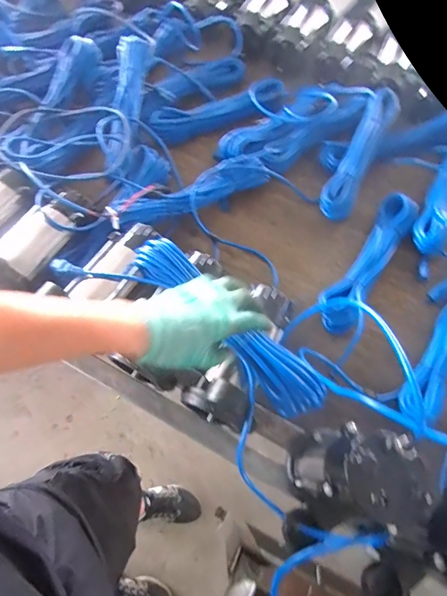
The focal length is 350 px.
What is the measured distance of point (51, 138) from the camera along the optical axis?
0.78 metres

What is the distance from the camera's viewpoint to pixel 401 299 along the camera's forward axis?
0.71 m

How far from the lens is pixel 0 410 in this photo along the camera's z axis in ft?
4.23

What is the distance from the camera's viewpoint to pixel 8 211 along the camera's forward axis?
66.7 centimetres

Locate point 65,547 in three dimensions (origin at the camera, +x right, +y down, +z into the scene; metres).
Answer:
(-0.183, 0.290, 0.412)

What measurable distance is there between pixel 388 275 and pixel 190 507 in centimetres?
96.7

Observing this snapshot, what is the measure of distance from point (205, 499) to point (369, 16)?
4.962 feet

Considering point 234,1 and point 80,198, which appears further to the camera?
point 234,1

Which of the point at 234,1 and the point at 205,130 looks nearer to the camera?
the point at 205,130

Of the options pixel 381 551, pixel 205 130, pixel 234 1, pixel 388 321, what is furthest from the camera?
pixel 234 1

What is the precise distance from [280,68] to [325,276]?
57.6cm

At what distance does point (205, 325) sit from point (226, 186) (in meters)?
0.44

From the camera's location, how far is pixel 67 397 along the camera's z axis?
4.348ft

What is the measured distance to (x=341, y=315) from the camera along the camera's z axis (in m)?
0.64

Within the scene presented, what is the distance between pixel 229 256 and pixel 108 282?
0.793 ft

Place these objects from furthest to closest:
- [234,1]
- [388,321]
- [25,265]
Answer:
[234,1] → [388,321] → [25,265]

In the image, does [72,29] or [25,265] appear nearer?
[25,265]

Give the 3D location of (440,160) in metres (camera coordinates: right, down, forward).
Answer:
(0.507, -0.320, 0.828)

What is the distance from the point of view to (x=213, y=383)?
473 millimetres

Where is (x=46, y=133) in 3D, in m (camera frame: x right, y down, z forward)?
(-0.387, -0.359, 0.773)

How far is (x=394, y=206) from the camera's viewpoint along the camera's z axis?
29.53 inches

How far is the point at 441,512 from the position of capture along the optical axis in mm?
392

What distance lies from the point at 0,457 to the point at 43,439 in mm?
143
